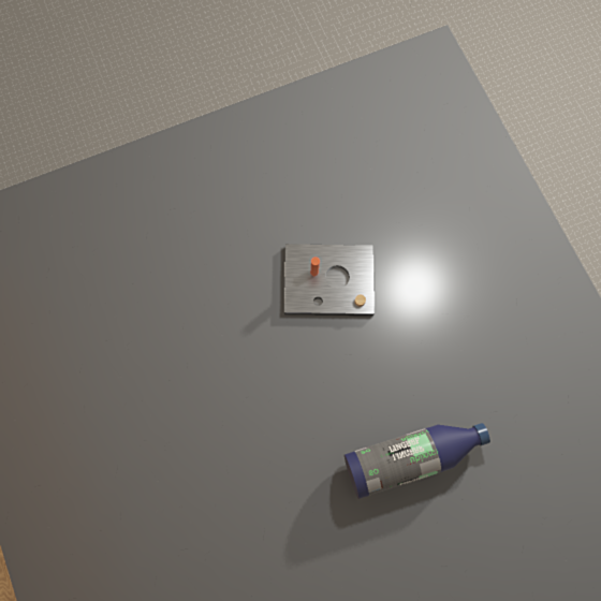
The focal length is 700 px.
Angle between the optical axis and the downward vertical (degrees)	16 degrees
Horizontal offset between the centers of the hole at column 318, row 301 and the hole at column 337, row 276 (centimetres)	4.9 centimeters
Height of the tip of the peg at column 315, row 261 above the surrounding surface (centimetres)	5.3 centimeters
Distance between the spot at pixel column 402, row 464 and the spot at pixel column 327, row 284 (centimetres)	29.0 centimeters
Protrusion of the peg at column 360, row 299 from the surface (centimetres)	1.0 centimeters
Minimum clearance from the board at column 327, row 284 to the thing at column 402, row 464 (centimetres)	18.5 centimeters
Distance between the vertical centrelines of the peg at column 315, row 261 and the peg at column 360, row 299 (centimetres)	8.3 centimeters
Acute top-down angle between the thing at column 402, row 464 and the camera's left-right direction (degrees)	17 degrees
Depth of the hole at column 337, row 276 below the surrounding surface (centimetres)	1.3 centimeters
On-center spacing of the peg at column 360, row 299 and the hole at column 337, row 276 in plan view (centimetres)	5.2 centimeters
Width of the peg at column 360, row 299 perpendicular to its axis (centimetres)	1.7 centimeters
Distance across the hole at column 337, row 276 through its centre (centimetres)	3.7 centimeters
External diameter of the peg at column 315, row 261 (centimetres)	1.3 centimeters
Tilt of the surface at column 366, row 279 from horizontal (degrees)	0 degrees
